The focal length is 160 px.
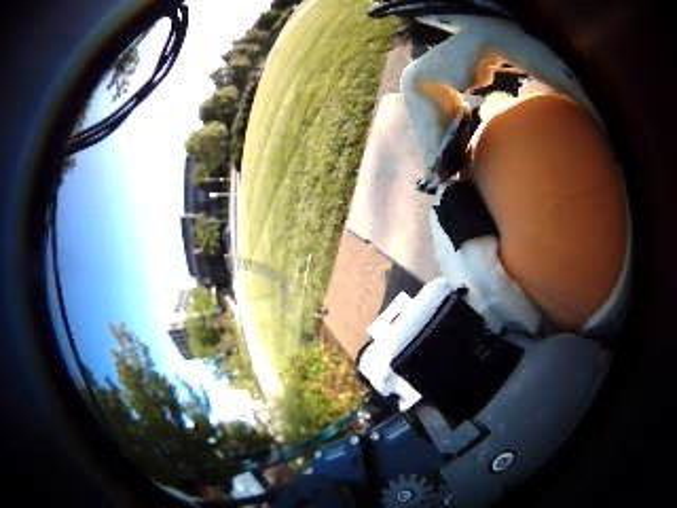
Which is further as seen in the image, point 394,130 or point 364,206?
point 364,206

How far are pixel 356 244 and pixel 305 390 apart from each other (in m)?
1.72

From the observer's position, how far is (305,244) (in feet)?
7.17

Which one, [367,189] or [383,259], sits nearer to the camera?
[367,189]

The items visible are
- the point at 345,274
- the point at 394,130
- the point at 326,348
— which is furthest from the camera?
the point at 326,348

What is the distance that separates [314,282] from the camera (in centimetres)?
210.3

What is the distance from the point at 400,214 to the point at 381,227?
0.09m

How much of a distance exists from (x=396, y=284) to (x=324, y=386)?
1463 mm

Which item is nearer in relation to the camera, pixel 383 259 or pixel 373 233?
pixel 373 233

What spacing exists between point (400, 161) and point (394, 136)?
0.336 ft

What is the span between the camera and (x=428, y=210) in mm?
424

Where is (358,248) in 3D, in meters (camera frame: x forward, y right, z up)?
(1.415, 0.194, 0.015)

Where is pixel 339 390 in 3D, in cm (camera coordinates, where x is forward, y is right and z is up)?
(145.9, 3.2, -160.1)

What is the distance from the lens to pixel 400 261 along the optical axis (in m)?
0.52

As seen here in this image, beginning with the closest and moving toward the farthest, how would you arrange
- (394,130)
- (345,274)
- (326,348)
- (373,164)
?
(394,130) < (373,164) < (345,274) < (326,348)

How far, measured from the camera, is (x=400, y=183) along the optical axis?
480 millimetres

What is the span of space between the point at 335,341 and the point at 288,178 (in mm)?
2566

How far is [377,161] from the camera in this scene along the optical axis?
53.7 cm

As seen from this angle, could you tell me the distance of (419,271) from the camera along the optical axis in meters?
0.47

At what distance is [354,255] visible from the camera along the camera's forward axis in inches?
57.93

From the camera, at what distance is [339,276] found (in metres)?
1.68

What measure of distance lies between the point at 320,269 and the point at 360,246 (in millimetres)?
729

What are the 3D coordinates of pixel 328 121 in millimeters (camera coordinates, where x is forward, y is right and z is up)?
(1509, -88, 1457)
